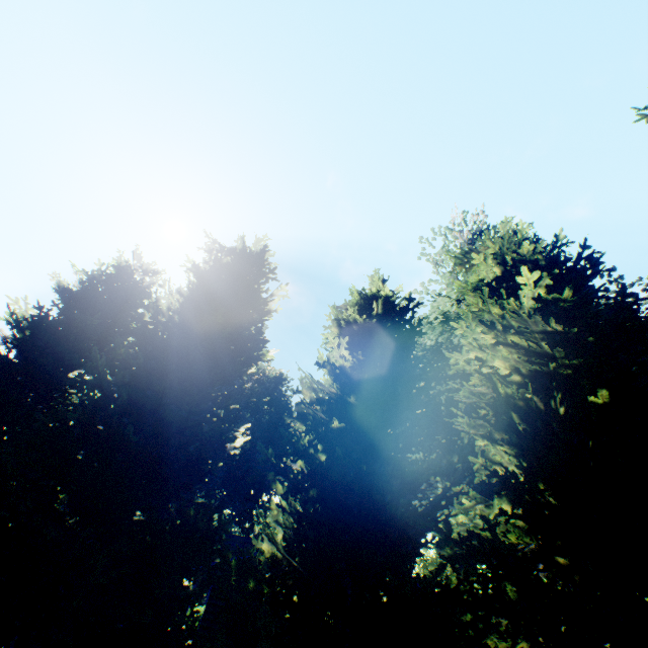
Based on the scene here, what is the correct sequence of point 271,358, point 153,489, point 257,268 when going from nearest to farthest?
point 153,489
point 271,358
point 257,268

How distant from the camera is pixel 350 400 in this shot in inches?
285

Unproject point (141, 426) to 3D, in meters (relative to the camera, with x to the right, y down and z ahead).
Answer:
(-4.14, 2.33, 7.34)

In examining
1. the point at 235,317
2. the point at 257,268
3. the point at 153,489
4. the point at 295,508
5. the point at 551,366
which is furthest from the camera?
the point at 257,268

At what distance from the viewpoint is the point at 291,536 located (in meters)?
6.02

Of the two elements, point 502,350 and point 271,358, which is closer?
point 502,350

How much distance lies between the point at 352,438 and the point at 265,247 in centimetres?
853

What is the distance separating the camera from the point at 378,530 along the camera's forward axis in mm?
5707

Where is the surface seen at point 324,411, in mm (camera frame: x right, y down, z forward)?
(12, 2121, 7848)

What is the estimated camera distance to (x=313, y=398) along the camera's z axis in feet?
30.0

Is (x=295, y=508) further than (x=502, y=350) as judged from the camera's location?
No

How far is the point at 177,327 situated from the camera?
9070 mm

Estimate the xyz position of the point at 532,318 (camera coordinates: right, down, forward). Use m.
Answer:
(5.29, -0.14, 8.24)

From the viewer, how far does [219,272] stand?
10820 millimetres

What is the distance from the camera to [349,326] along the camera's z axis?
9.34 meters

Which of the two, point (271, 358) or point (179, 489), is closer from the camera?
point (179, 489)

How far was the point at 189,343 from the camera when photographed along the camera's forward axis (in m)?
8.80

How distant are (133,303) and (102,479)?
6732 millimetres

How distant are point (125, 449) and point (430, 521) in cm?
645

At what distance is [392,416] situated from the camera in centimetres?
791

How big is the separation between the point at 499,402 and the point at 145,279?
12.8 metres

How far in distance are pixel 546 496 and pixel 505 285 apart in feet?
22.6

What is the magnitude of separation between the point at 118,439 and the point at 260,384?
75.3 feet
